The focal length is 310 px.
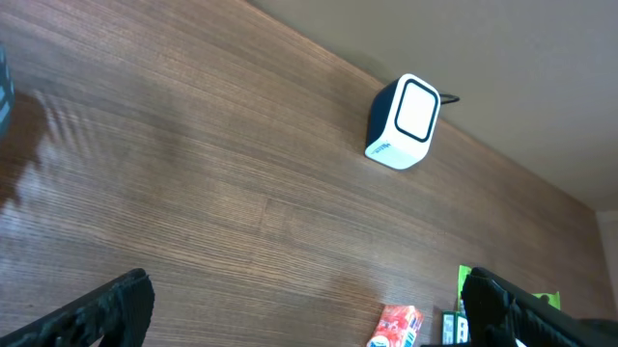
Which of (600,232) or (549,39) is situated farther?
(600,232)

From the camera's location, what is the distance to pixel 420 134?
0.473m

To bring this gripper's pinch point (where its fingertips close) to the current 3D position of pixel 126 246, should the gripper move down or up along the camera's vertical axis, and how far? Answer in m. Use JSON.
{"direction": "down", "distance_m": 0.037}

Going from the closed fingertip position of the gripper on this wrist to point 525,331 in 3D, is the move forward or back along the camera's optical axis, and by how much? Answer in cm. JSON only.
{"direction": "back", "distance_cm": 2.7}

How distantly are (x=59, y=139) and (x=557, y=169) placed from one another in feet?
3.053

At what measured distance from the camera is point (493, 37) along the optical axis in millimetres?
456

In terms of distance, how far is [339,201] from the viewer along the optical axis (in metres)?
0.447

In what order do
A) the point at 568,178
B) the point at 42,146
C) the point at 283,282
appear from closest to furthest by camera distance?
the point at 42,146
the point at 283,282
the point at 568,178

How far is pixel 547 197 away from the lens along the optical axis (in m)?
0.762

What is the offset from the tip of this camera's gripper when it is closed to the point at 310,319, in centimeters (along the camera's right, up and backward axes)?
(0.2, -14.1, -28.0)

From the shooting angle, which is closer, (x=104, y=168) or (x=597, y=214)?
(x=104, y=168)

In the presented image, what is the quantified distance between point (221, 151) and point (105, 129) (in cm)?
12.2

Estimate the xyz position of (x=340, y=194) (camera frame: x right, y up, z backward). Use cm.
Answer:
(4.4, -2.8, -45.2)

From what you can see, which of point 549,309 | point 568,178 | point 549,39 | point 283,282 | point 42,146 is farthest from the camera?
point 568,178

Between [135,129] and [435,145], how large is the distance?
0.502 metres

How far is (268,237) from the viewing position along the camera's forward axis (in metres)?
0.380

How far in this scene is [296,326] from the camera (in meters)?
0.365

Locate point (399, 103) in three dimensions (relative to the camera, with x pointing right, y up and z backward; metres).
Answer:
(0.131, 0.104, -0.456)

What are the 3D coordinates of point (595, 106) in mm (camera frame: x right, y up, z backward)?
(497, 119, -539)

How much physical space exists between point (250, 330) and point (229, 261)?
7.7cm

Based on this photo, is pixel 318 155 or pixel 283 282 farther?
pixel 318 155

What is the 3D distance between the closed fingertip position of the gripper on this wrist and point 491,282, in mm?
51

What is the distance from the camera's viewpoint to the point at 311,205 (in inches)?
16.64

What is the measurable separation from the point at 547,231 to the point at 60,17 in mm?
948

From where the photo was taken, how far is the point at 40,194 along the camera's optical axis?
0.284 meters

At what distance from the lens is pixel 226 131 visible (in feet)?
1.288
